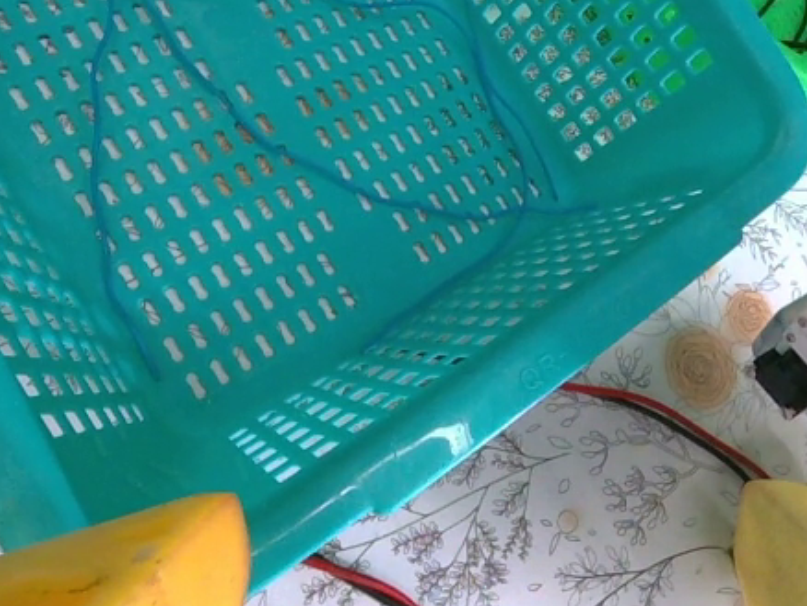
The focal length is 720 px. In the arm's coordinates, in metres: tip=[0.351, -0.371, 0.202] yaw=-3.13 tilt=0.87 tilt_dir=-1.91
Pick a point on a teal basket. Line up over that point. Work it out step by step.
Teal basket: pixel (491, 371)
Where the gripper would land: (366, 525)
Gap right in the image ≈ 0.030 m
Gap up in the image ≈ 0.036 m
Image right, in the arm's axes = (cos(yaw), sin(yaw)) = (cos(-3.13), sin(-3.13)) = (-1.000, -0.012)
Image up, in the arm's axes = (-sin(yaw), cos(yaw)) = (0.012, -1.000)
Move = gap right * image right + gap up * image up = 0.030 * (-1.000, -0.012) + 0.036 * (0.012, -1.000) = (-0.030, -0.036) m
Goal = tip + move = (0.351, -0.371) + (-0.030, -0.036) = (0.321, -0.407) m
Distance to move = sqrt((-0.030)^2 + (-0.036)^2) = 0.047 m
Lined up already (within 0.02 m)? 0.047 >= 0.02, so no
